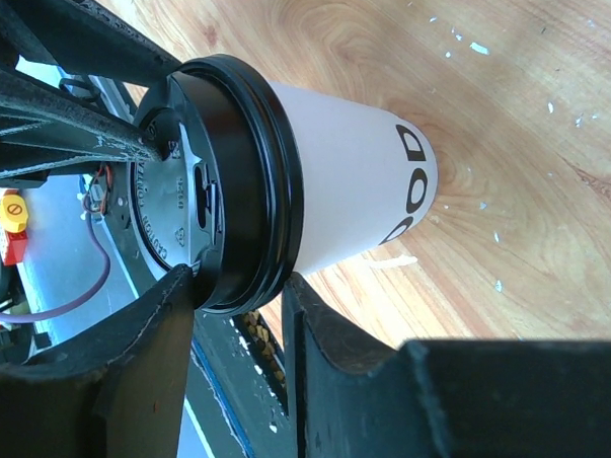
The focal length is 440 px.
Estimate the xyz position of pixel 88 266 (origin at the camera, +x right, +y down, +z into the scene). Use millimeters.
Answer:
(-287, 50, 546)

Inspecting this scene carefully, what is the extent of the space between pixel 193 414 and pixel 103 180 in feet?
0.865

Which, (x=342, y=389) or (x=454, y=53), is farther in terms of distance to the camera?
(x=454, y=53)

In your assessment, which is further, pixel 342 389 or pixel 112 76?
pixel 112 76

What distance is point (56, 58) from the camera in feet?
0.518

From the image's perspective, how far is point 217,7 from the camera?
0.989ft

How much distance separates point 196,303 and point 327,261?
0.049m

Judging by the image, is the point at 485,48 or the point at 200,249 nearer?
the point at 200,249

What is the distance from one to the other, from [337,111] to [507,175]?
0.262 feet

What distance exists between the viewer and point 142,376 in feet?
0.250

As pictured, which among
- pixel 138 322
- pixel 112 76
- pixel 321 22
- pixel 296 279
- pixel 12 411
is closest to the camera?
pixel 12 411

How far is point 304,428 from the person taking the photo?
0.238ft

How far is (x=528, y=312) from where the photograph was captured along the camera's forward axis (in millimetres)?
190

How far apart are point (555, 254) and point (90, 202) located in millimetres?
480

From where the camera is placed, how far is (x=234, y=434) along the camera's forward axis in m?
0.348

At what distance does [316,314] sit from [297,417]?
22mm

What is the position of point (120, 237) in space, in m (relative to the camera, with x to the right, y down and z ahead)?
(-0.204, 0.010, 0.459)

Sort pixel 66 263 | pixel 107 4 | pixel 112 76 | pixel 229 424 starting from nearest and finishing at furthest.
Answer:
1. pixel 112 76
2. pixel 229 424
3. pixel 107 4
4. pixel 66 263

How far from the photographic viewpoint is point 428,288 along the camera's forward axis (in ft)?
0.719

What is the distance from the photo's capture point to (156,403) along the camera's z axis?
0.285 feet

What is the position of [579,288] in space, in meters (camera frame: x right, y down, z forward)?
(0.103, 0.022, 0.177)

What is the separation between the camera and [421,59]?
20.6 centimetres
